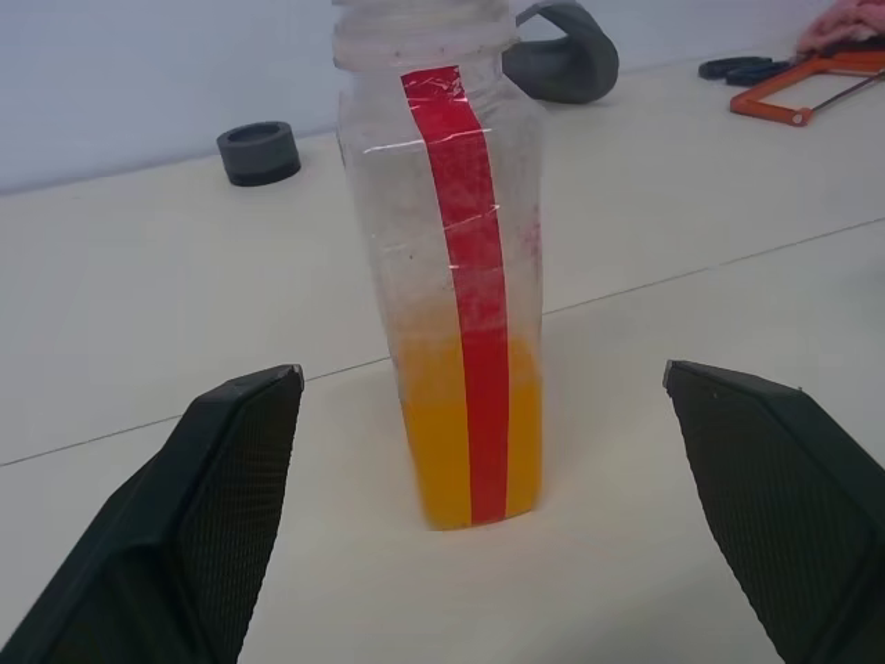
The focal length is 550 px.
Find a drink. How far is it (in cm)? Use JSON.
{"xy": [465, 440], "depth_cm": 15.8}
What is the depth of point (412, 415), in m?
0.153
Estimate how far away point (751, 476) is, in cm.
7.7
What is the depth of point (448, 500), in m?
0.173
